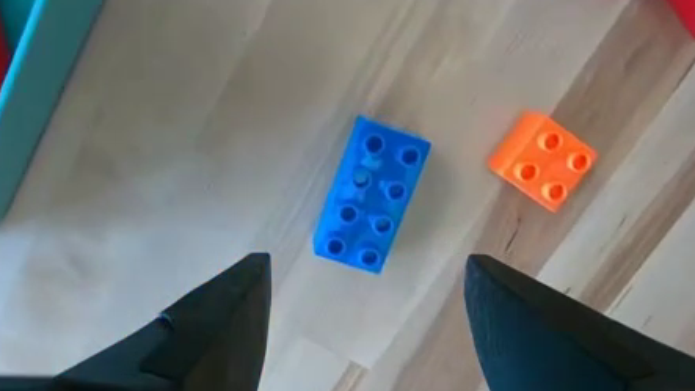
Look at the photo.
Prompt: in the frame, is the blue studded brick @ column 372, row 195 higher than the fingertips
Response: Yes.

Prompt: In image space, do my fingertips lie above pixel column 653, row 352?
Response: Yes.

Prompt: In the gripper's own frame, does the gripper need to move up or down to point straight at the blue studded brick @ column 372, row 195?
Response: Down.

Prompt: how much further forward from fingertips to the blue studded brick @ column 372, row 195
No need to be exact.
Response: Roughly 11 cm.

